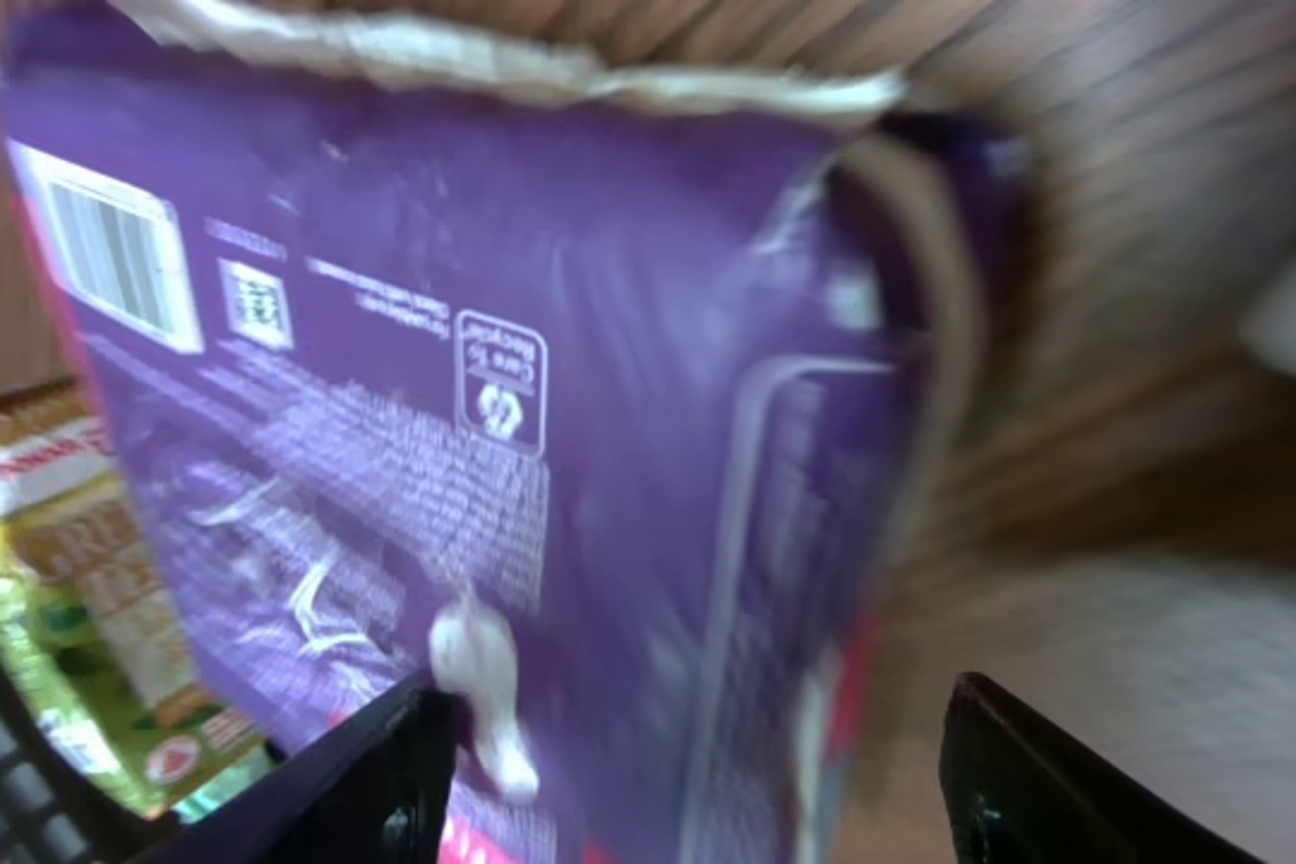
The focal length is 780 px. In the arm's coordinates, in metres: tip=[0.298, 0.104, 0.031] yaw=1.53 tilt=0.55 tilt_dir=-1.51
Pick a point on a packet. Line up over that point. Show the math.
Packet: pixel (42, 550)
Where the gripper would land: (829, 540)
Gap right in the picture: about -0.216 m
Gap up in the picture: about -0.058 m
Picture right, in the arm's axes = (cos(yaw), sin(yaw)) = (cos(1.53), sin(1.53)) = (0.041, 0.999)
Picture up, in the arm's axes = (-sin(yaw), cos(yaw)) = (-0.999, 0.041)
Move = gap right * picture right + gap up * picture up = -0.216 * (0.041, 0.999) + (-0.058) * (-0.999, 0.041) = (0.049, -0.218) m
Target = tip + move = (0.298, 0.104) + (0.049, -0.218) = (0.347, -0.114) m
Distance to move = sqrt(0.049^2 + (-0.218)^2) = 0.223 m
Lined up before the move (within 0.02 m)? 0.223 >= 0.02, so no
